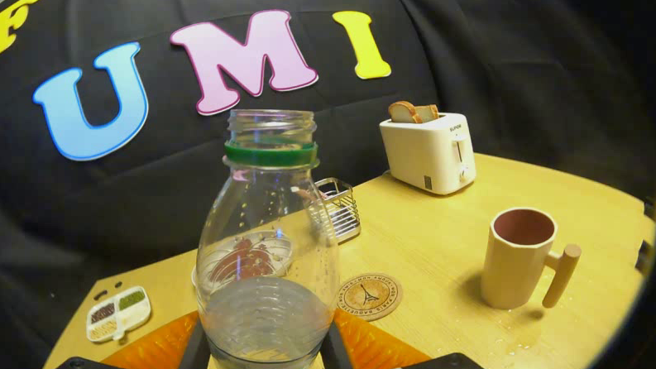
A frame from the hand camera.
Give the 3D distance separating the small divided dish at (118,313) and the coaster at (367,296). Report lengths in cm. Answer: around 41.6 cm
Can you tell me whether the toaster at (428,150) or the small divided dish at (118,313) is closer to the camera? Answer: the small divided dish
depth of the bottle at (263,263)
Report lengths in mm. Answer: around 86 mm
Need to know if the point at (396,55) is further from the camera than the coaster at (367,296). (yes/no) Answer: yes
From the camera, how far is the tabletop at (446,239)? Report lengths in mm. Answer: around 406 mm
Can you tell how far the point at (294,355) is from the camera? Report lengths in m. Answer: around 0.093 m
